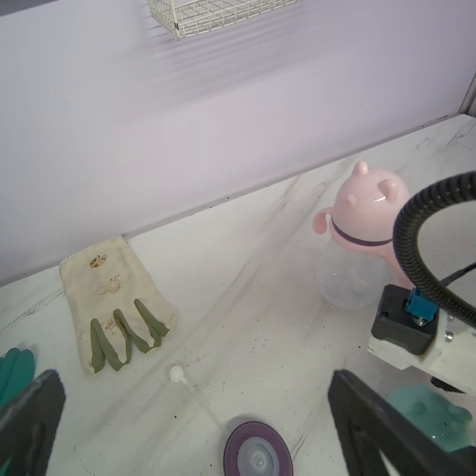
Out of the white weight @ x=176, y=373 and the purple nipple collar @ x=258, y=451, which is closer to the end effector? purple nipple collar
